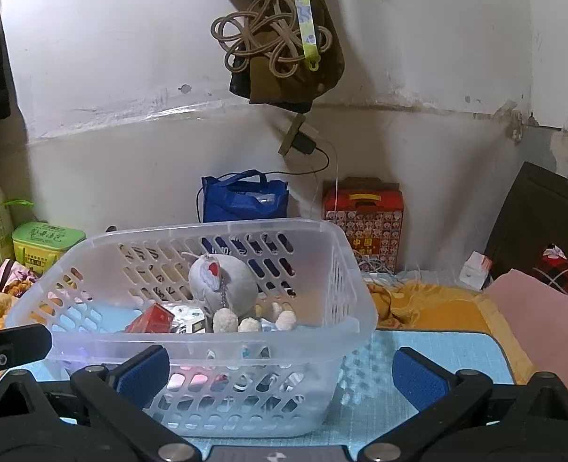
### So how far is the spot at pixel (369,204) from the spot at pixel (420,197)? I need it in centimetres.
20.3 centimeters.

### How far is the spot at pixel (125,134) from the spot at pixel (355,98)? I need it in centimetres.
72.3 centimeters.

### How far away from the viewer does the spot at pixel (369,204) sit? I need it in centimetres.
108.4 centimeters.

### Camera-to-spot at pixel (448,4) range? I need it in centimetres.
88.6 centimeters.

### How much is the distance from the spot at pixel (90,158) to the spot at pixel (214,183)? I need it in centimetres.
44.3 centimeters.

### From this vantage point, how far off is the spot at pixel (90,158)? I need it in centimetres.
102.7 centimeters.

